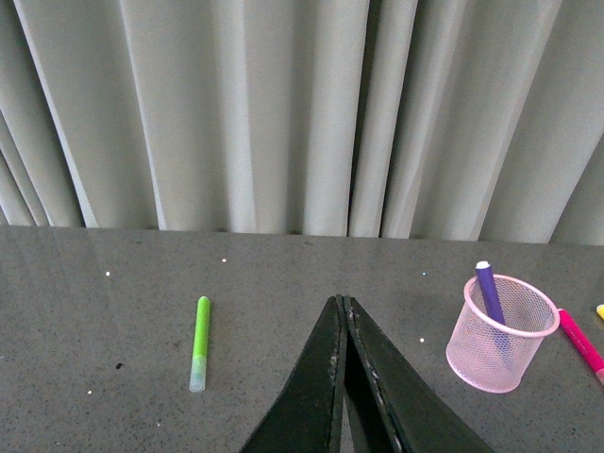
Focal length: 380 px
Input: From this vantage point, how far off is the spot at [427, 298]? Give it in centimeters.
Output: 53.1 cm
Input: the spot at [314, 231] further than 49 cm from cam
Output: yes
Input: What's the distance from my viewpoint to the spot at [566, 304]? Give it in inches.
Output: 21.1 in
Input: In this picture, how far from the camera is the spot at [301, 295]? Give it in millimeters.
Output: 522 mm
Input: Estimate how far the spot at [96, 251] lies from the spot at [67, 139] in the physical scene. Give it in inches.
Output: 6.8 in
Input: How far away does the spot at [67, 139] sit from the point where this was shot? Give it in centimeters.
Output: 54.1 cm
